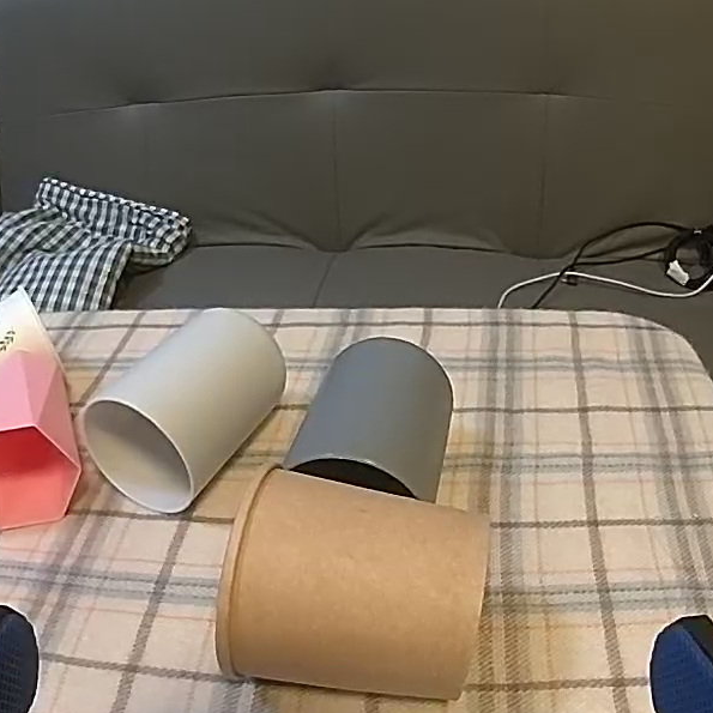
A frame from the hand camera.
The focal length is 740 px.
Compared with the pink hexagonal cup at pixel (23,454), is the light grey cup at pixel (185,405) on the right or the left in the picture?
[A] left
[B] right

B

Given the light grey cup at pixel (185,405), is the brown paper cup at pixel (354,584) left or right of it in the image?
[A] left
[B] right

B

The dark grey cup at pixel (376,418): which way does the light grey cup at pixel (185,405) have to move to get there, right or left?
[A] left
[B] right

B

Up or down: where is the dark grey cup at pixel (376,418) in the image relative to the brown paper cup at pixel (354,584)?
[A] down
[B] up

B

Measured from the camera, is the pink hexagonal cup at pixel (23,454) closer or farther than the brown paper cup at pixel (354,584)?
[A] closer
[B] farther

B

